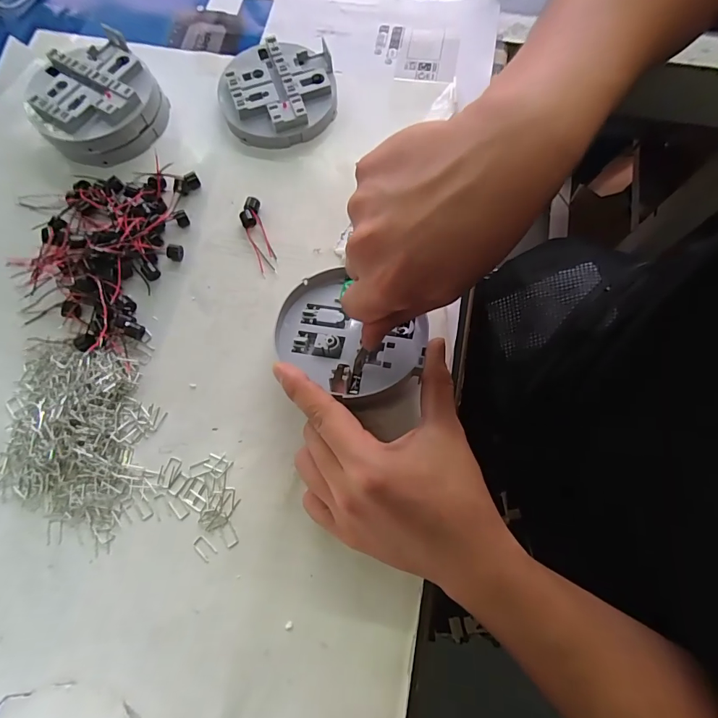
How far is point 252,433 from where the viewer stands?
0.945ft

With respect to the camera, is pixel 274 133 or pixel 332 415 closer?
pixel 332 415

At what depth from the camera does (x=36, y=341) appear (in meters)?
0.303

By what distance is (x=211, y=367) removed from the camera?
0.988 feet

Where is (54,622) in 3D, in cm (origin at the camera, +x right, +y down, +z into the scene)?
(-19.2, 16.6, 25.5)

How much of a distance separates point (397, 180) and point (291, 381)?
127 millimetres

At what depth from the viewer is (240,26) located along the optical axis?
39.3cm

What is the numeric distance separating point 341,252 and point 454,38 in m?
0.243

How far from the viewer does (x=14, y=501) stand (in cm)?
27.6

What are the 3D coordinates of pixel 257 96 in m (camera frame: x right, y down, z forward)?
(-0.087, -0.224, 0.345)

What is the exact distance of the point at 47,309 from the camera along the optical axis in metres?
0.312

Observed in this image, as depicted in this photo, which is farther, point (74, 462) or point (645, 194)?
point (645, 194)

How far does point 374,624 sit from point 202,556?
0.119 meters

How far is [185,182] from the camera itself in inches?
13.31

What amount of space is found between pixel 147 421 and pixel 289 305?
13.2 centimetres

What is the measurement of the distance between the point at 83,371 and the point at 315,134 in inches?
10.55

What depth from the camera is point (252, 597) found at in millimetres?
258

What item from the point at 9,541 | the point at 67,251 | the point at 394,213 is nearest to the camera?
the point at 394,213

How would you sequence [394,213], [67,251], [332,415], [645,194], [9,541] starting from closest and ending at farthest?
[394,213] → [332,415] → [9,541] → [67,251] → [645,194]

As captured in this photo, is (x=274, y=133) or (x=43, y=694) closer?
(x=43, y=694)

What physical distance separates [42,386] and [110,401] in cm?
5.6

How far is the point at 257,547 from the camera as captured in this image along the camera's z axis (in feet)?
0.875

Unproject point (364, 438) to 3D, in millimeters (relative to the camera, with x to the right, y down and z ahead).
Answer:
(3, 44, 224)
